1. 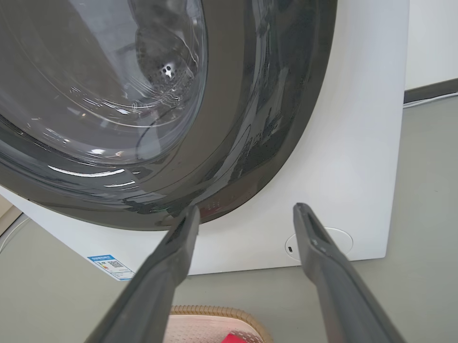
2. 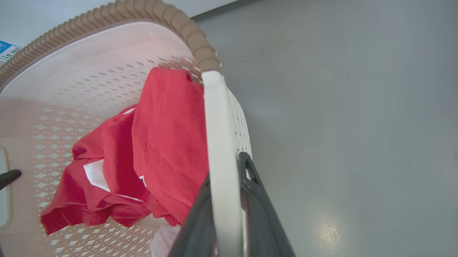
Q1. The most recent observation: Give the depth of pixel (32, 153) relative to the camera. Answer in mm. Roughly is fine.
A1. 187 millimetres

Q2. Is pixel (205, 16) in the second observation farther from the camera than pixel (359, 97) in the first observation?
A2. Yes

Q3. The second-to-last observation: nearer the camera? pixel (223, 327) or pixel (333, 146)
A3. Pixel (333, 146)

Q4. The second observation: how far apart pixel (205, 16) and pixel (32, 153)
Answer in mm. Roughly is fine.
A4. 279 millimetres

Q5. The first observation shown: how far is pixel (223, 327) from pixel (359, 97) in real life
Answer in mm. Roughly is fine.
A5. 329 millimetres

